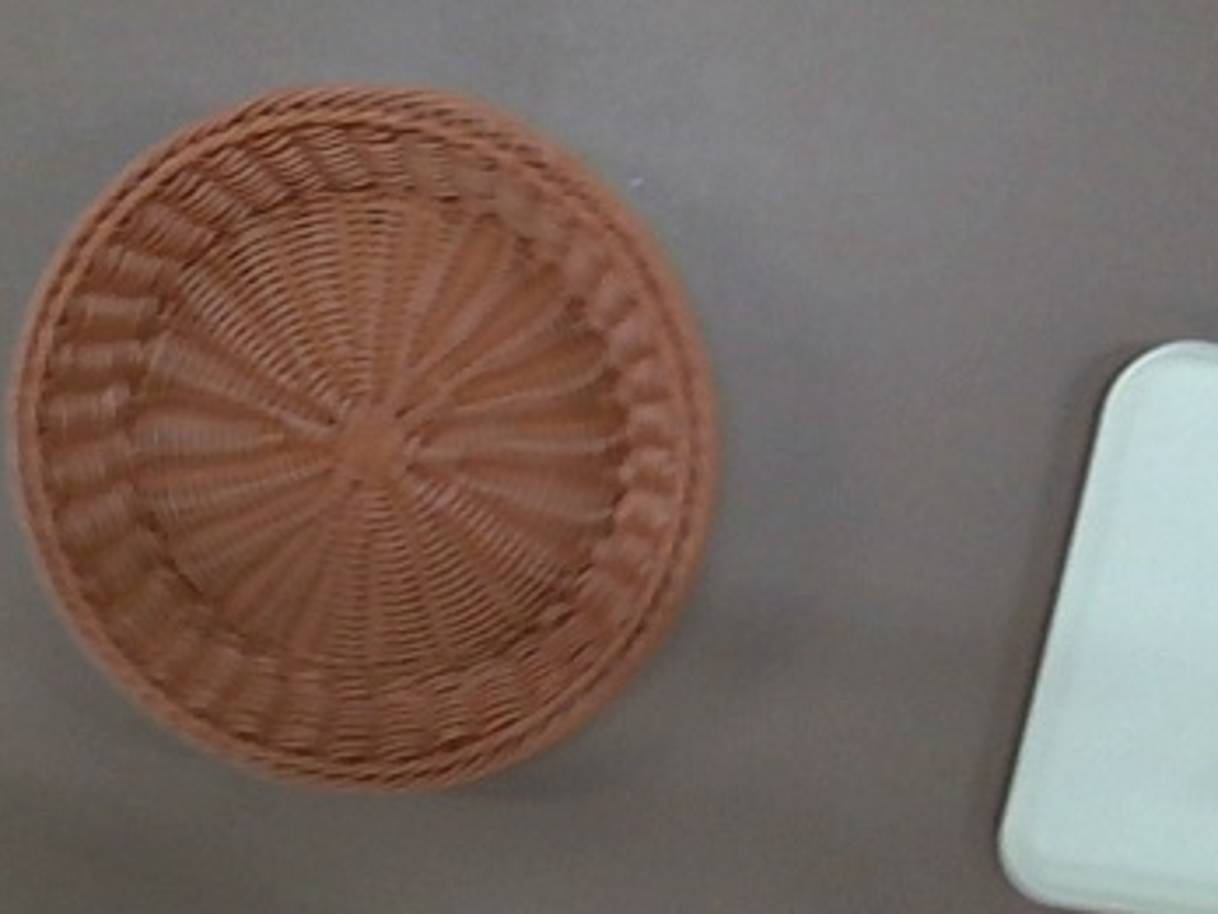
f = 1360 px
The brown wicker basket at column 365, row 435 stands 6.1 cm high.
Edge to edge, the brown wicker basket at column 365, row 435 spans 28.9 cm.
